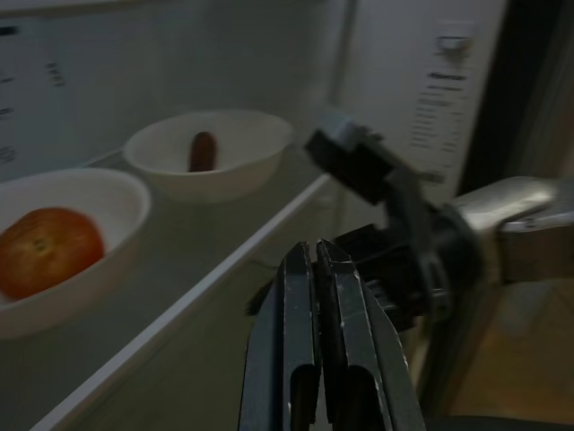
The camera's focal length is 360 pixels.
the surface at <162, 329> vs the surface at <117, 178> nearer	the surface at <162, 329>
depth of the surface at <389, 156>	172 millimetres
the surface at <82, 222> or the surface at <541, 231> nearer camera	the surface at <541, 231>
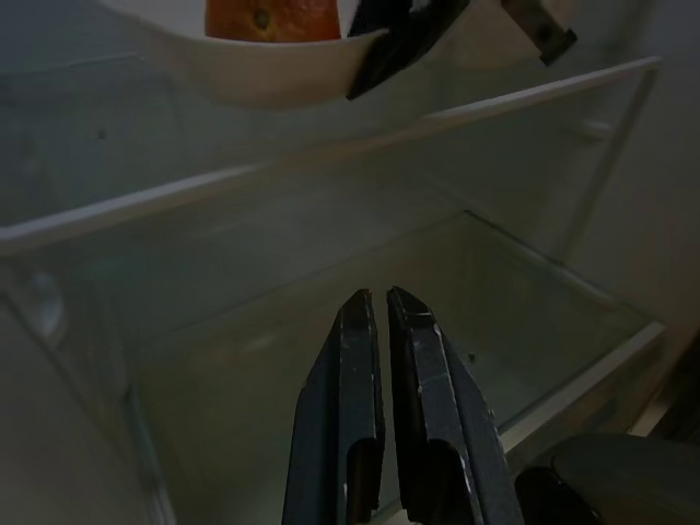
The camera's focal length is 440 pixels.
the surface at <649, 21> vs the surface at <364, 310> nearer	the surface at <364, 310>
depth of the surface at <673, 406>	442 millimetres
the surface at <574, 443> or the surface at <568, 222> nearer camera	the surface at <574, 443>
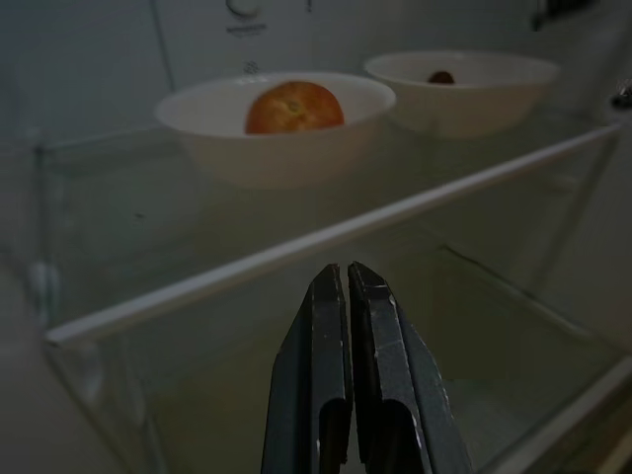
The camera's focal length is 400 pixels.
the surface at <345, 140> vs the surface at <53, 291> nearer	the surface at <53, 291>
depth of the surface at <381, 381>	67 millimetres
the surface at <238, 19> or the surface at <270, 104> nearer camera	the surface at <270, 104>
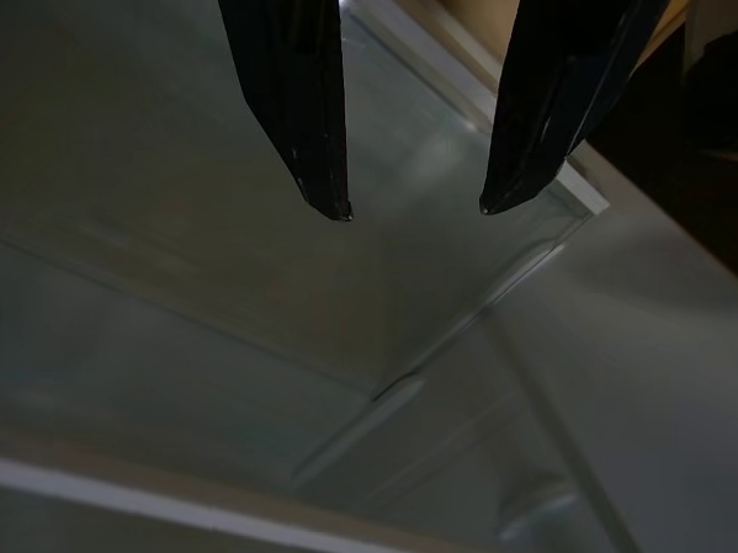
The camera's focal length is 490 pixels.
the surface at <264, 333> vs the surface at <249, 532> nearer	the surface at <249, 532>
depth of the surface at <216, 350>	415 millimetres
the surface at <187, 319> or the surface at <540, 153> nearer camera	the surface at <540, 153>
